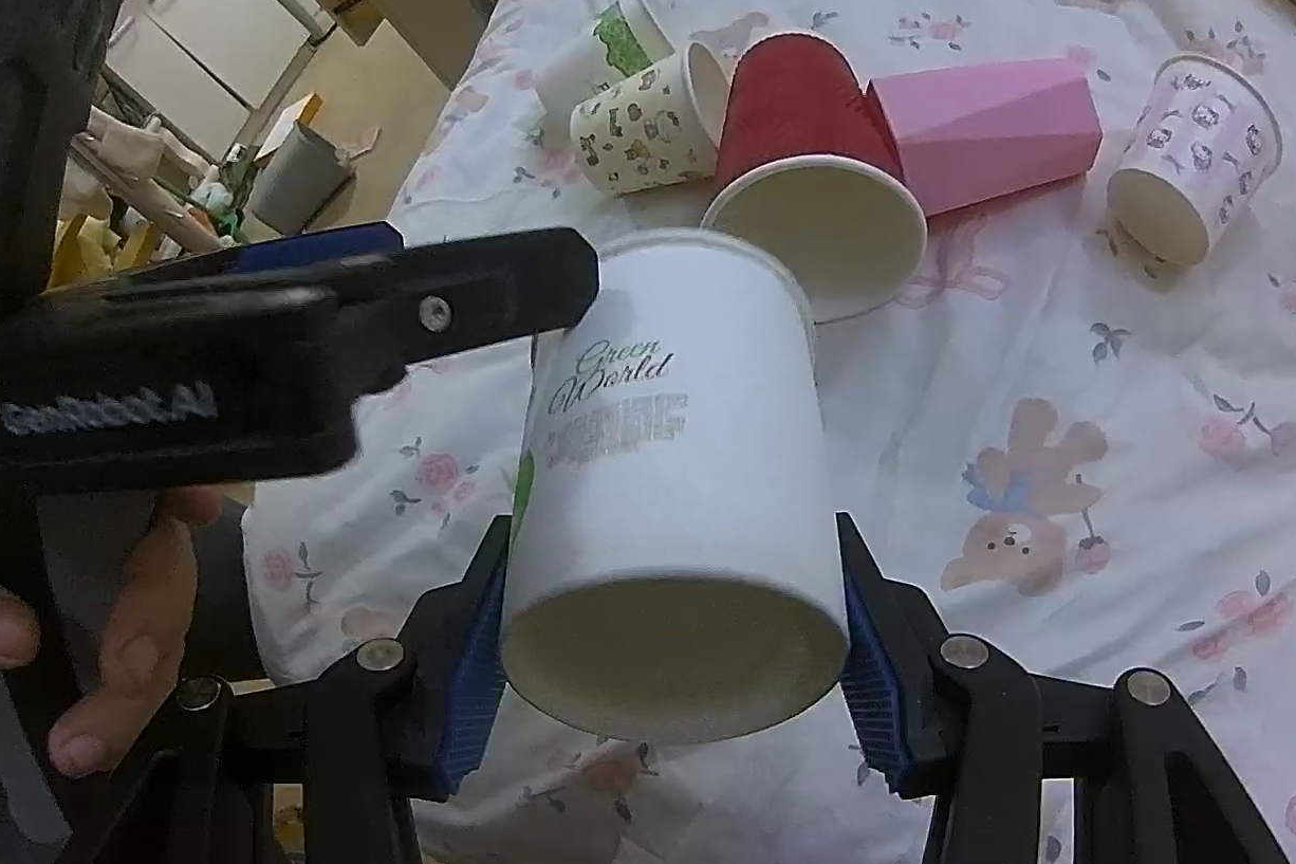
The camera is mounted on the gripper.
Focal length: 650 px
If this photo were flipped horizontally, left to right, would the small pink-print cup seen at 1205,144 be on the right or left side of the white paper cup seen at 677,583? left
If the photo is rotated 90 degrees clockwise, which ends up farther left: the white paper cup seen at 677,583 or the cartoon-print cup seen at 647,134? the white paper cup
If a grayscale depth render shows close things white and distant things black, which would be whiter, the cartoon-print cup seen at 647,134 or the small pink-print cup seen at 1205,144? the small pink-print cup
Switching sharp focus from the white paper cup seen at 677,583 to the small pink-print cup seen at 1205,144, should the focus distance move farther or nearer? farther
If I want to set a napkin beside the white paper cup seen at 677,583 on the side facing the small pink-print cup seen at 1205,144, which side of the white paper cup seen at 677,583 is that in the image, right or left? right
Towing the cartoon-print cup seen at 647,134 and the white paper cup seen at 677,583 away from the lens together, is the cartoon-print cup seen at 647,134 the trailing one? no
